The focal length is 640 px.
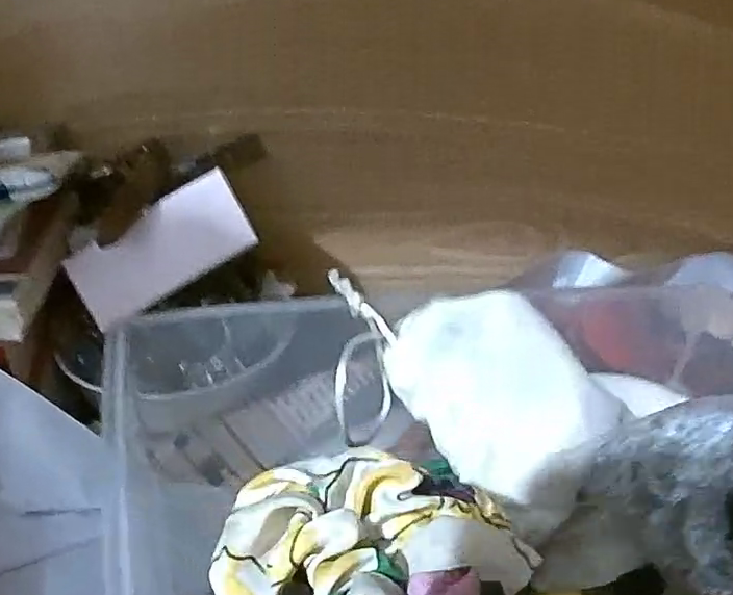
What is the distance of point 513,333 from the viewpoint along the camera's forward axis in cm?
17.9

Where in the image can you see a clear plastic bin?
(123, 499)

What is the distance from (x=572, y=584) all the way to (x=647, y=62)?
284 mm

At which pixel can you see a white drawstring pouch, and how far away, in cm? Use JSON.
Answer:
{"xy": [493, 395], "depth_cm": 18.0}

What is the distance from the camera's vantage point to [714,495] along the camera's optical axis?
12.5 centimetres

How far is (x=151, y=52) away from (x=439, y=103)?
14.0 cm

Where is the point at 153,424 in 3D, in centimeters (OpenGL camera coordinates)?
(-8.1, -4.5, -22.9)

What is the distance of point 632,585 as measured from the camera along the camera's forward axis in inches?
6.40

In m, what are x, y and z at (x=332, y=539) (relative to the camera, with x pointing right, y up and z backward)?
(-0.007, -0.047, -0.118)

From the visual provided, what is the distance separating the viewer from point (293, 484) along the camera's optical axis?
14.0 cm

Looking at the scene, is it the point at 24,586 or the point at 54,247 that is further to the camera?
the point at 54,247

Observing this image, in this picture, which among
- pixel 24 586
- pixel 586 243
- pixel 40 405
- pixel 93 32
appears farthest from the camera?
pixel 586 243

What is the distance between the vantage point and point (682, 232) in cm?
37.8

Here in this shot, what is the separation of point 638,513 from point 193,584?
142 millimetres

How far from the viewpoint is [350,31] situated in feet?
0.934

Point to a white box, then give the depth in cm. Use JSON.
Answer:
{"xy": [165, 244], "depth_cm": 23.8}

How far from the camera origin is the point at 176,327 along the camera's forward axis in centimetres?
20.1

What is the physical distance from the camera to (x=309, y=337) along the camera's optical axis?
0.223 m

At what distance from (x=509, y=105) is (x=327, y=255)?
4.87 inches

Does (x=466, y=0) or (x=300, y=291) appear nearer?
(x=466, y=0)
